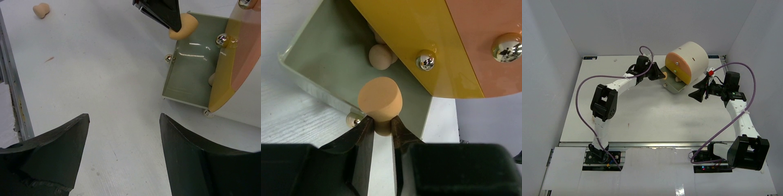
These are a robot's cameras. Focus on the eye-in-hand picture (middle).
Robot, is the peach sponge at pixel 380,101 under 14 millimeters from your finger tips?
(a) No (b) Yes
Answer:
(a)
